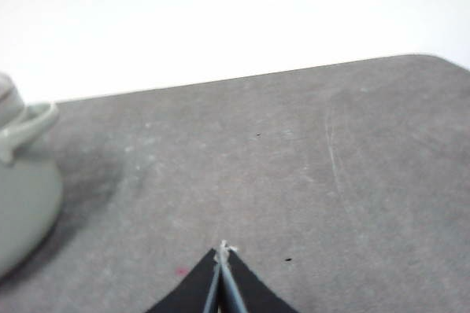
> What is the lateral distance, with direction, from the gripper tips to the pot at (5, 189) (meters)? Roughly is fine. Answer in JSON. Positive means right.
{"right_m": -0.18}
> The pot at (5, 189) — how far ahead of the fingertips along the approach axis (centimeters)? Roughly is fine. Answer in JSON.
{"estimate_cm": 16}
